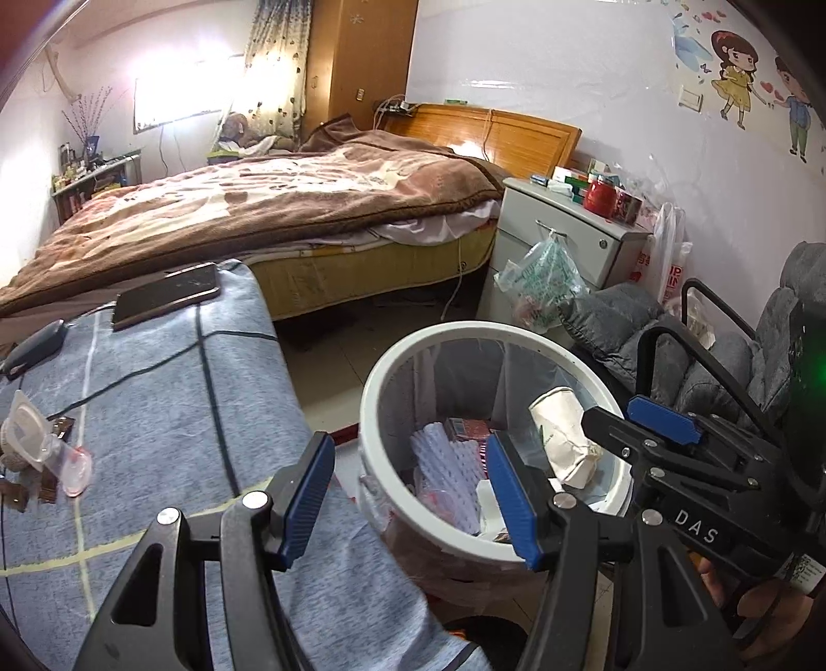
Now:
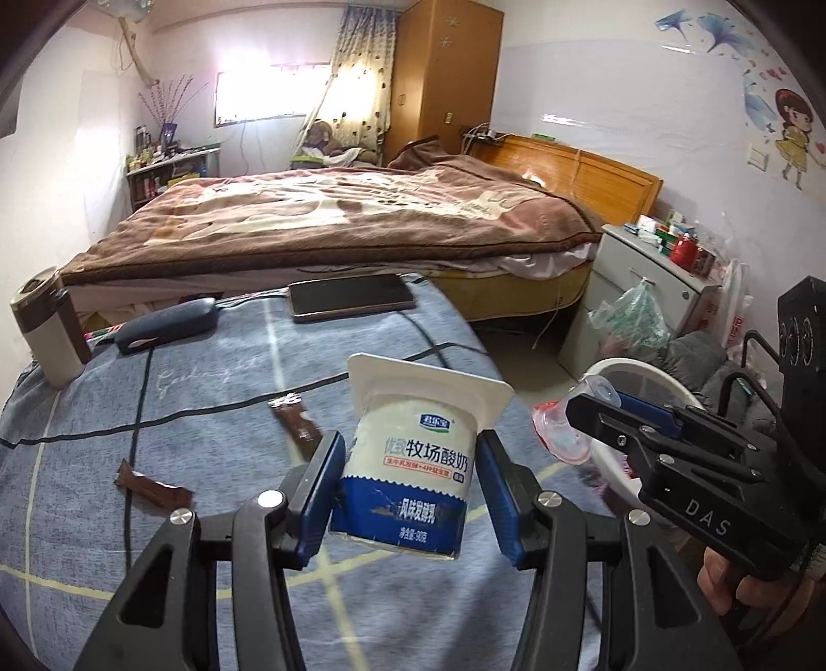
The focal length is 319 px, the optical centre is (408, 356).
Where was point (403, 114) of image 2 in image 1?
[316, 96]
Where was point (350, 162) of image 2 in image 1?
[265, 151]
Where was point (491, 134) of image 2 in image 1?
[403, 106]
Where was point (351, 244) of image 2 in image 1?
[215, 238]
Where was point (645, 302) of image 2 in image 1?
[555, 256]
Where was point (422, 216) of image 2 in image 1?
[304, 195]
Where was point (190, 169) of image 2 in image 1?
[111, 179]
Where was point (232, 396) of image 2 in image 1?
[56, 407]
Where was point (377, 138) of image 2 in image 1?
[293, 123]
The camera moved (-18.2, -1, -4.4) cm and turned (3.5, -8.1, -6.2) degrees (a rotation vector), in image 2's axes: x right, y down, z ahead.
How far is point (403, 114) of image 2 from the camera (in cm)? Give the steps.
Same point in image 1: (316, 96)
Lens distortion: too large to triangulate
Depth by eye ≈ 188.1 cm
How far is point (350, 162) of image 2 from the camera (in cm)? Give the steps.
Same point in image 1: (265, 151)
Lens distortion: too large to triangulate
Depth by eye ≈ 212.2 cm
